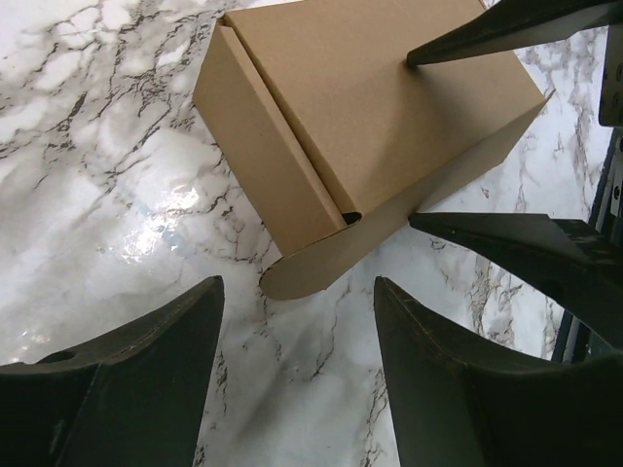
The camera sees the point at (255, 41) at a depth of 139 mm.
From the viewpoint of this photo, the point at (319, 414) is 174 mm away.
Along the camera's viewing axis, the point at (389, 298) is 120 mm out.
The point at (237, 388) is at a depth of 159 mm.
From where the picture was taken, the point at (241, 77) is about 139 mm away.
The range from the camera to the point at (180, 172) is 170 mm.
The z-distance from the camera to the point at (312, 190) is 139 mm.
distance from the point at (241, 77) to the point at (312, 190) is roughly 49 mm
